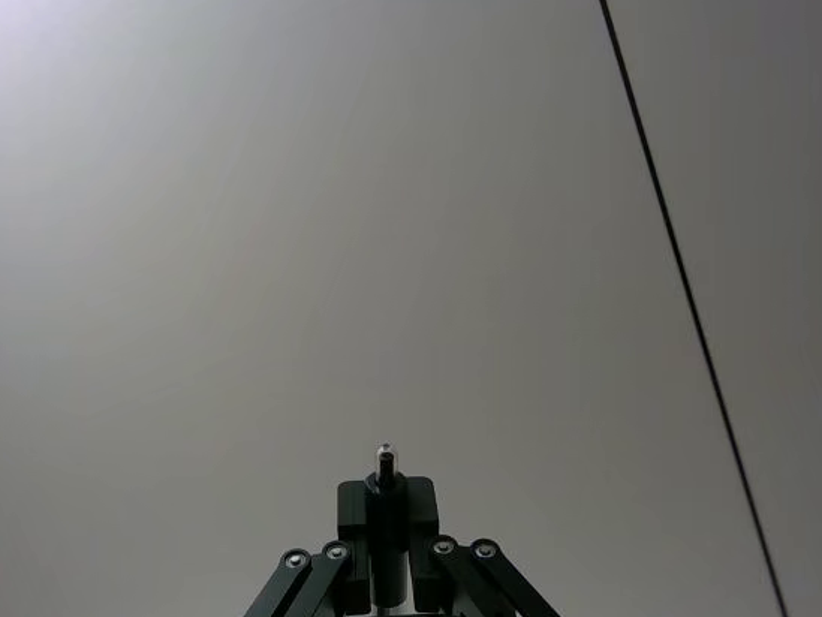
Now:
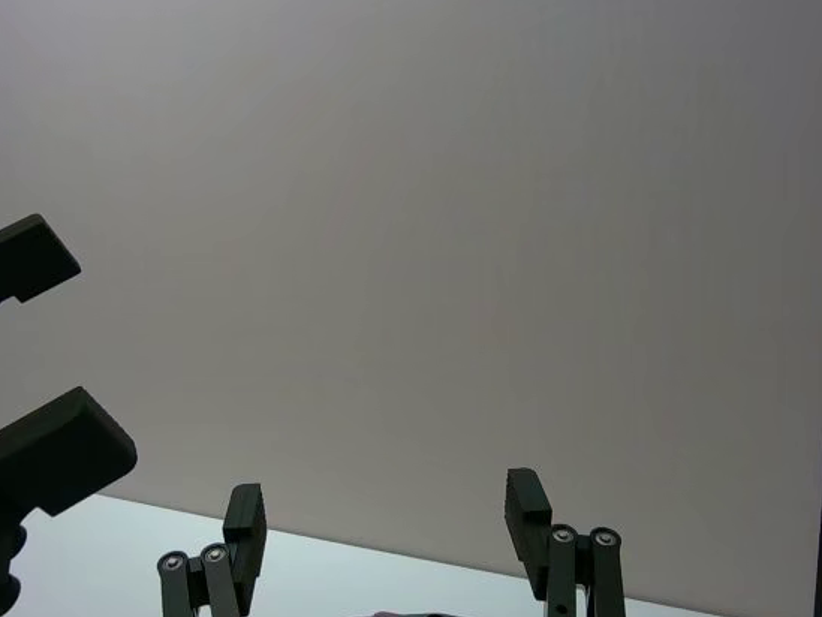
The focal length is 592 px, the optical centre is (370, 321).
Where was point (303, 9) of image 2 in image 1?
[230, 259]
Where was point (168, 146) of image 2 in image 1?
[142, 382]
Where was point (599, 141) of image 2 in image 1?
[503, 318]
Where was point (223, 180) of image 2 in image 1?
[200, 401]
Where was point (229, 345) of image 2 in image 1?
[245, 532]
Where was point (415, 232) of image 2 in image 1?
[378, 412]
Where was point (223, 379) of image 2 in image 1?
[247, 562]
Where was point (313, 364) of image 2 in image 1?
[324, 532]
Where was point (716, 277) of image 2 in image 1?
[625, 399]
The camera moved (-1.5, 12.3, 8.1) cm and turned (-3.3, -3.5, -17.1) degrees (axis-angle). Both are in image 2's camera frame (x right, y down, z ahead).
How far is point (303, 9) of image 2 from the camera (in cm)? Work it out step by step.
In image 1: (230, 259)
Lens distortion: small
Without the rotation = (230, 259) rotated by (3.3, 3.5, 17.1) degrees = (295, 193)
Disparity in y = 193 - 9 = 184 px
Pixels from centre = 193 - 321 = -128 px
Depth = (focal length × move down - pixels from centre × move ahead) / disparity = (592 × 12.3 - (-128) × 8.1) / 184 = (7281.6 - (-1036.8)) / 184 = 8318.4 / 184 = 45.2 cm
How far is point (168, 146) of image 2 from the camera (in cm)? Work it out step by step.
In image 1: (142, 382)
Lens distortion: small
Without the rotation = (142, 382) rotated by (3.3, 3.5, 17.1) degrees = (180, 284)
Disparity in y = 284 - 146 = 138 px
Pixels from centre = 284 - 321 = -37 px
Depth = (focal length × move down - pixels from centre × move ahead) / disparity = (592 × 12.3 - (-37) × 8.1) / 138 = (7281.6 - (-299.7)) / 138 = 7581.3 / 138 = 54.9 cm
